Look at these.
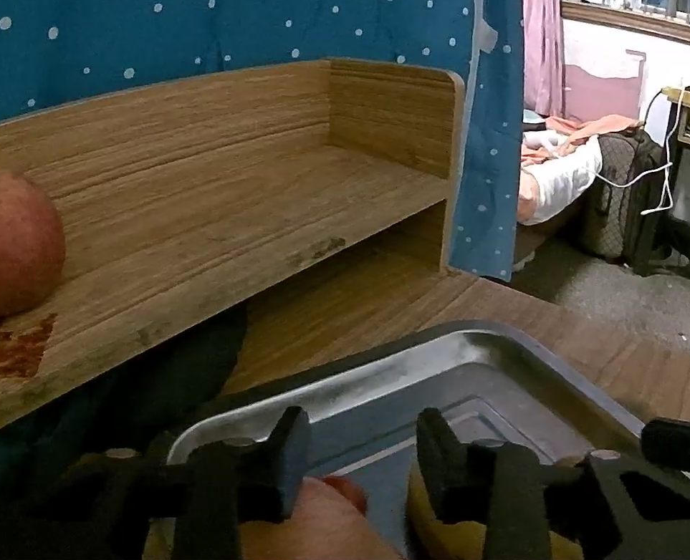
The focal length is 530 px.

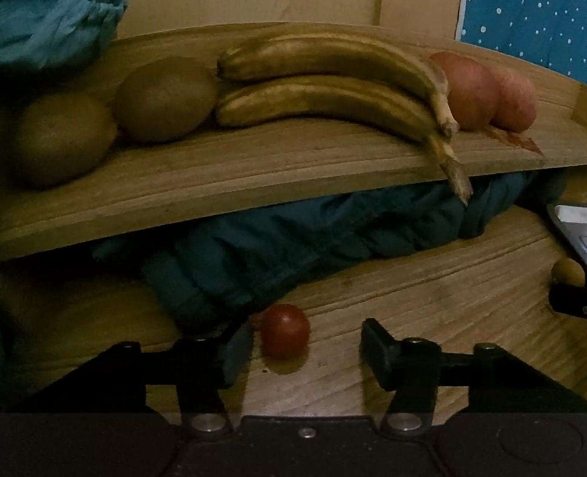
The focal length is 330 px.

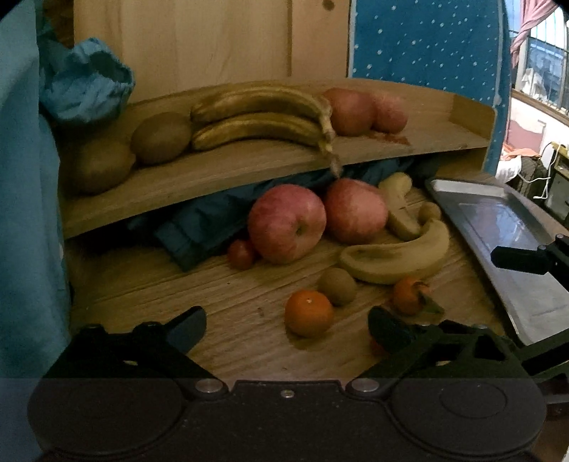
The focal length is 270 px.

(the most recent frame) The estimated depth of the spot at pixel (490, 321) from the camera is 0.176 m.
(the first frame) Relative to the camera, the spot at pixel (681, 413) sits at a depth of 0.241 m.
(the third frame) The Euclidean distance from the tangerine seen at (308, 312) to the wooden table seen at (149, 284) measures 0.142 m.
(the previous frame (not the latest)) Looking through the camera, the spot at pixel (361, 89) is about 0.202 m away.
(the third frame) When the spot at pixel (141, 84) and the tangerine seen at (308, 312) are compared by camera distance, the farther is the spot at pixel (141, 84).
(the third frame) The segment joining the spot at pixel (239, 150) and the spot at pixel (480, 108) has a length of 0.485 m.
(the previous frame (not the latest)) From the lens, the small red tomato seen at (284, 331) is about 0.148 m away.
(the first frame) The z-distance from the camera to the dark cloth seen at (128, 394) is 0.218 m.
